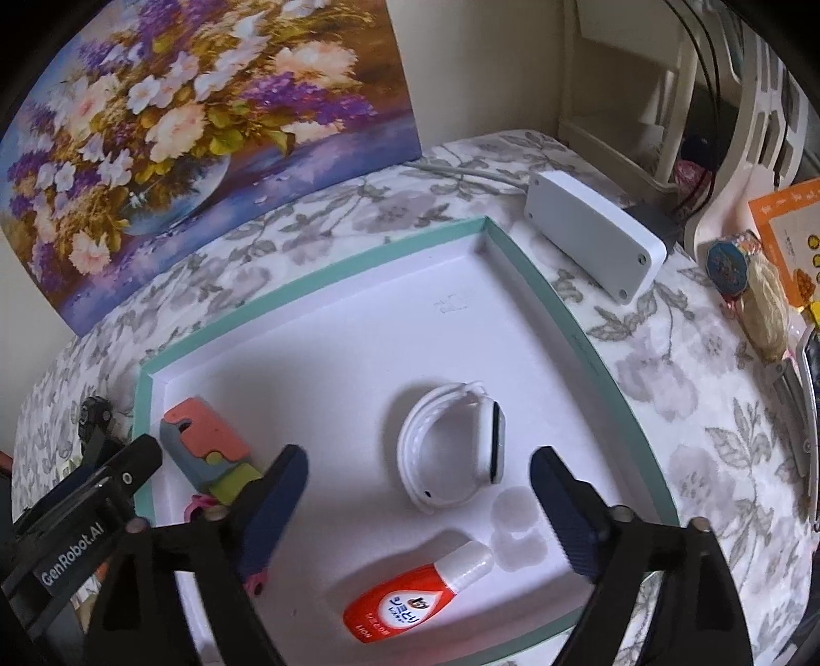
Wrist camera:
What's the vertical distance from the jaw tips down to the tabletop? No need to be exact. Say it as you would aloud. Thirty-five millimetres
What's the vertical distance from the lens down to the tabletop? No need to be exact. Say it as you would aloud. One hundred sixty-six millimetres
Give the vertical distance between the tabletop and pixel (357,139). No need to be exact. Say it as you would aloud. Forty-four millimetres
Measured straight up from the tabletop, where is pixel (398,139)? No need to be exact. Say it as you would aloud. Thirty-two millimetres
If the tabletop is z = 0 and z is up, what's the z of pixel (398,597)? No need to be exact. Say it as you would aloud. Twenty-three millimetres
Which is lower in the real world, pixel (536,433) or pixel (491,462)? Pixel (536,433)
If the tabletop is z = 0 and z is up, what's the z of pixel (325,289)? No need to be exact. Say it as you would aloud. Sixteen millimetres
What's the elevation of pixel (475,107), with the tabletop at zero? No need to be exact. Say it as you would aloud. Thirty millimetres
